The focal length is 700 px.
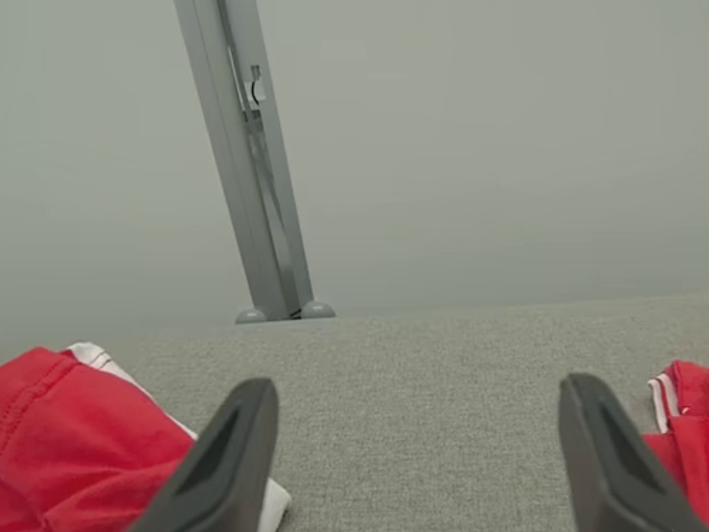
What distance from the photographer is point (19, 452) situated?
0.24 metres

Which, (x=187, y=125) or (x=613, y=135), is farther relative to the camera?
(x=187, y=125)

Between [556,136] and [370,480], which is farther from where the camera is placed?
[556,136]

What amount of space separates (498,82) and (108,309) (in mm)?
516

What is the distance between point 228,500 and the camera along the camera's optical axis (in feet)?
0.27

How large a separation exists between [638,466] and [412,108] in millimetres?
655

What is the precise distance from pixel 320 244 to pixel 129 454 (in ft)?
1.79

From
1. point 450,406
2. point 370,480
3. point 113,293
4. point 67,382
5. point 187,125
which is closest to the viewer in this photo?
point 67,382

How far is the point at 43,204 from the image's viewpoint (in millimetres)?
807

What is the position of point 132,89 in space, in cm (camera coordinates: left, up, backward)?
(22.3, 17.6, -74.3)

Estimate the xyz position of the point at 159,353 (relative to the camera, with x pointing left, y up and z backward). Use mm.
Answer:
(132, -60, -480)

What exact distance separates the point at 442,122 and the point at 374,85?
0.08m

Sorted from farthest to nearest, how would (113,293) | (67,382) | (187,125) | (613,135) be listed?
1. (113,293)
2. (187,125)
3. (613,135)
4. (67,382)

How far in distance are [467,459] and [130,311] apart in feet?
2.02

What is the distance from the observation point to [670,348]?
0.40 metres

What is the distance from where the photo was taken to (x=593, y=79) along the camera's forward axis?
66.7cm

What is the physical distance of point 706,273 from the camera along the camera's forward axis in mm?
717

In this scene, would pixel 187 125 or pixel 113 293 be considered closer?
pixel 187 125

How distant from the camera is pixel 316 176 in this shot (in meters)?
0.76

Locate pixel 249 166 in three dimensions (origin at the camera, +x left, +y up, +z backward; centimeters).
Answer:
(11.0, 10.5, -76.7)

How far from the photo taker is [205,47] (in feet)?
2.36

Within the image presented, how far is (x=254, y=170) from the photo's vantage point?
77.0cm

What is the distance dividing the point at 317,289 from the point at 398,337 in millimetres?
359
